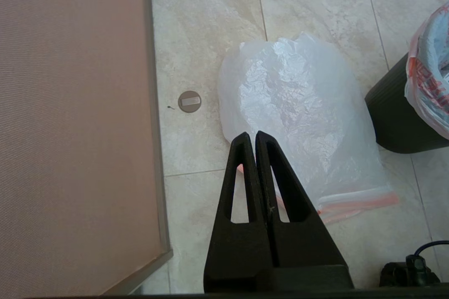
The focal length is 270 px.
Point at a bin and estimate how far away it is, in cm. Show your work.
Position in the image: (393, 121)
Edges: (381, 78), (421, 151)
Apparent size = √((421 − 381)² + (151 − 78)²) = 83 px
True size ≈ 17.9 cm
Depth = focal length × true size ÷ apparent size = 270 × 17.9 ÷ 83 = 58.2 cm
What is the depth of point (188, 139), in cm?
67.7
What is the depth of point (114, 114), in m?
0.430
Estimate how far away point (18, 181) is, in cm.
24.9
